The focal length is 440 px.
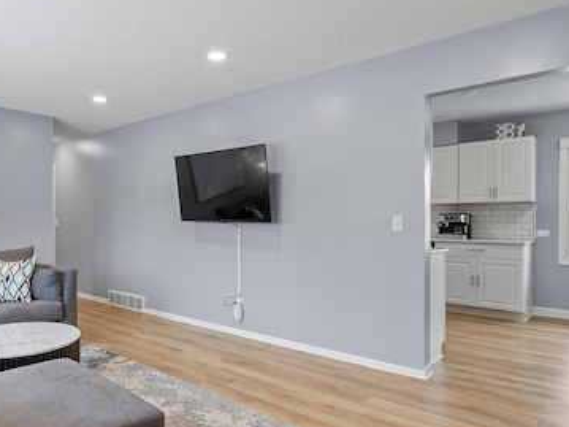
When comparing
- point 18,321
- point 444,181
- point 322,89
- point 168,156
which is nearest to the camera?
point 18,321

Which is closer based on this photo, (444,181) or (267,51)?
(267,51)

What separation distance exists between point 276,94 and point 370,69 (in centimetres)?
92

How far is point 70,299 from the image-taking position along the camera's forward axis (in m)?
3.63

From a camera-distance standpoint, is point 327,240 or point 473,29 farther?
point 327,240

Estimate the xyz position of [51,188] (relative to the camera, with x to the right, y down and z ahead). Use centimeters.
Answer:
(-286, -31, 492)

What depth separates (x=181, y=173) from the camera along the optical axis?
4.61 metres

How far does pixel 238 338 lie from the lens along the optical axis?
14.3 ft

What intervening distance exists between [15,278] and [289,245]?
8.18ft

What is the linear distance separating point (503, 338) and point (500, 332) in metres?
0.28

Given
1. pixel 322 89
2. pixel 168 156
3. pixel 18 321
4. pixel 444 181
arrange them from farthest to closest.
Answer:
1. pixel 444 181
2. pixel 168 156
3. pixel 322 89
4. pixel 18 321

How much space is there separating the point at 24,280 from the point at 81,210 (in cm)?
294

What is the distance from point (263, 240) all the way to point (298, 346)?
1044 mm

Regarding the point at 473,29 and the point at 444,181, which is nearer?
the point at 473,29

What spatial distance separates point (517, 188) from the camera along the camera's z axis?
5.81 m

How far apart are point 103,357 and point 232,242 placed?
1.73 metres

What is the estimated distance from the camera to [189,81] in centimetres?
399

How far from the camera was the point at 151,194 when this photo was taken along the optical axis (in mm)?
5273

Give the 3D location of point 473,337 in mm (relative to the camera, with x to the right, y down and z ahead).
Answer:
(1853, 1260, 4819)

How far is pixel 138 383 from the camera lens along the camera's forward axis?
297 cm

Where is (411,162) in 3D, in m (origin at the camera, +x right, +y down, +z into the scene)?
(0.92, -0.38, 3.54)

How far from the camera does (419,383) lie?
339 centimetres

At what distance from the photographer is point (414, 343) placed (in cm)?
351
